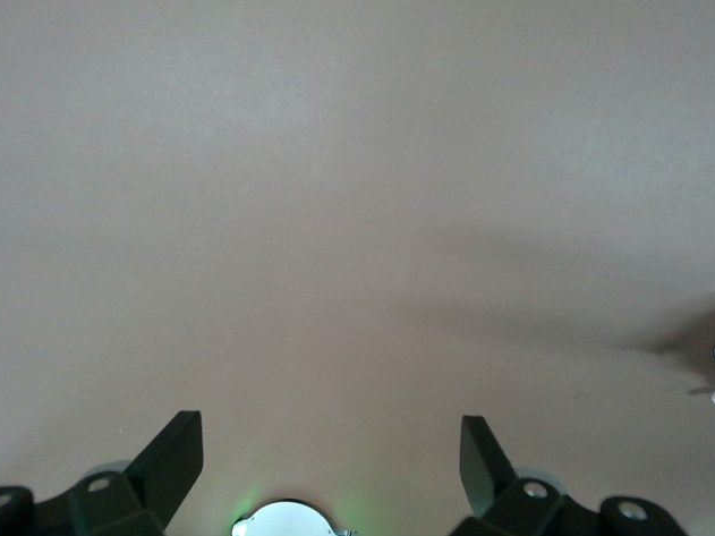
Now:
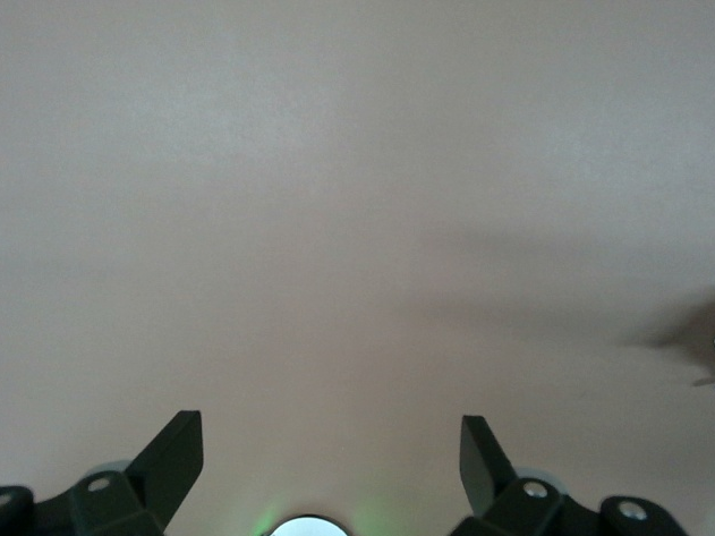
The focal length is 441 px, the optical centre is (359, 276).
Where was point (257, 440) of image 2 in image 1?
[243, 421]
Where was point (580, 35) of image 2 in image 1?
[604, 23]
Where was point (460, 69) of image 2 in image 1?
[476, 51]
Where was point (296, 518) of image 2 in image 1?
[277, 502]
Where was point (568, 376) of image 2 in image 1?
[563, 376]
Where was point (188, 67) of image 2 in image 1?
[193, 30]
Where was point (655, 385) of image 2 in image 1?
[651, 391]
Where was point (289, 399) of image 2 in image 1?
[277, 381]
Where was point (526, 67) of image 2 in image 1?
[544, 53]
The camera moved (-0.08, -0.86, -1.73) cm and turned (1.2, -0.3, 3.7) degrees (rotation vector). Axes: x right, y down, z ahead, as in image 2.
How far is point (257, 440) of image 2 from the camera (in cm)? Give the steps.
Same point in image 1: (243, 421)
Lens distortion: small
Without the rotation = (243, 421) rotated by (-1.2, 0.3, -3.7) degrees = (255, 438)
Shift in x = 255 - 257 = -2 px, too small to triangulate
Estimated depth ≈ 66.4 cm
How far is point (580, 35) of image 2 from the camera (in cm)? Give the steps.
Same point in image 1: (604, 23)
Lens distortion: small
Without the rotation = (604, 23) rotated by (-1.2, 0.3, -3.7) degrees = (588, 19)
Shift in y = 19 - 35 = -16 px
Pixels from centre = 19 - 276 = -257 px
Depth = (focal length × move down - pixels from centre × move ahead) / shift = (441 × (-0.86) - (-257) × (-1.73)) / (-16) = (-379.26 - 444.61) / (-16) = -823.87 / (-16) = 51.5 cm
